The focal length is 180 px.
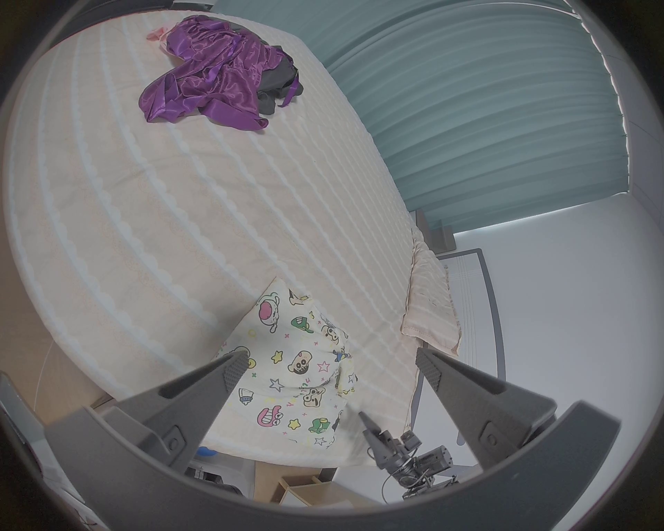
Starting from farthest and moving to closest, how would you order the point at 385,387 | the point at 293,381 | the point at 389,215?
1. the point at 389,215
2. the point at 385,387
3. the point at 293,381

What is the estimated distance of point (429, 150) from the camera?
3.632 ft

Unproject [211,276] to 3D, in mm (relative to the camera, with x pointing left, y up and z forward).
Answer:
(174, -16, 234)

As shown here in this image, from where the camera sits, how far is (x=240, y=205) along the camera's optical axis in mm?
288

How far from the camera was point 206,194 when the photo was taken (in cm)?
24.2

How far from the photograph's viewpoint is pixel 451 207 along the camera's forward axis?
4.590 ft

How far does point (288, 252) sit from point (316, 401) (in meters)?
0.292

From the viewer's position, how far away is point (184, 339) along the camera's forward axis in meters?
0.186

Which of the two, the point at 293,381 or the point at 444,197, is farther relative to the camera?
the point at 444,197

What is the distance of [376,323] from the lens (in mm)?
562

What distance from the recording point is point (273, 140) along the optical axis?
0.367 m

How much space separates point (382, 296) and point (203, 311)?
0.556m

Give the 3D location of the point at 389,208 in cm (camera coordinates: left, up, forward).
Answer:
(-31.1, 30.4, 89.8)

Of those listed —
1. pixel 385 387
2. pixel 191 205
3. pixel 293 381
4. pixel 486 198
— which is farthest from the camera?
pixel 486 198

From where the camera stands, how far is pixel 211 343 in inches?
8.37

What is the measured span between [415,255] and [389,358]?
65.0 cm

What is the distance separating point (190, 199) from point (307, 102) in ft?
1.950

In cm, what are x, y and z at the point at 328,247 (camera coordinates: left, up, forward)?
(0.5, 4.7, 45.0)

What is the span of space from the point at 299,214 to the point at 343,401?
42.9cm

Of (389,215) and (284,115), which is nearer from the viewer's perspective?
(284,115)

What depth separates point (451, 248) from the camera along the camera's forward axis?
137.5 centimetres

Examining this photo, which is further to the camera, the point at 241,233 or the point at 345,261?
the point at 345,261

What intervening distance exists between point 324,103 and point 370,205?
1.655 ft
